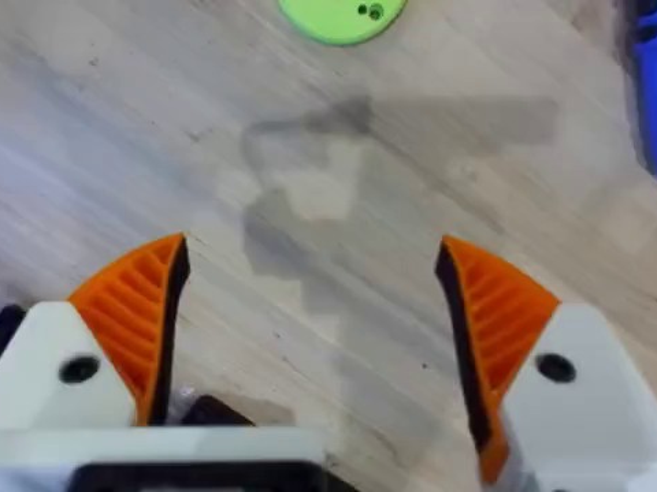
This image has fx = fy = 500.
**What distance separates the spot at pixel (41, 196) from the camera? [centimeters]**
Roughly 37.7 cm.

**How far does the camera sit from the spot at pixel (404, 448)? [centimeters]**
Roughly 43.1 cm.

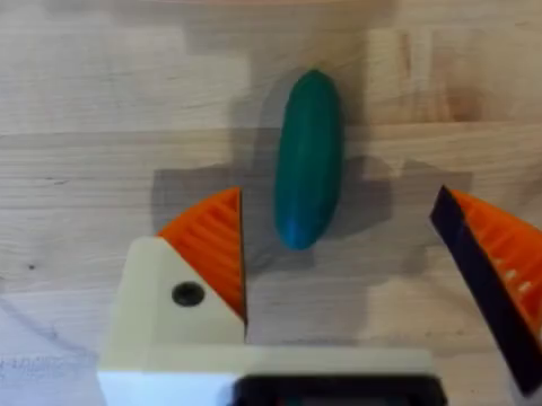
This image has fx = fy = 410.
**What distance separates the spot at pixel (116, 124) from the camera? [centimeters]**
Roughly 19.5 cm.

**How far does the camera sit from the spot at pixel (174, 160)? [centimeters]**
Roughly 20.4 cm.

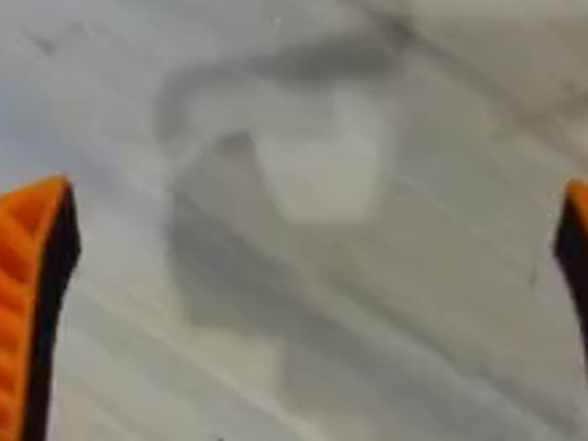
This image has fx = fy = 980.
**What distance separates the spot at pixel (474, 92) from the camera? [centimeters]**
Roughly 37.6 cm.

**How far does the camera sit from the spot at pixel (308, 97)? [centimeters]**
Roughly 37.9 cm.

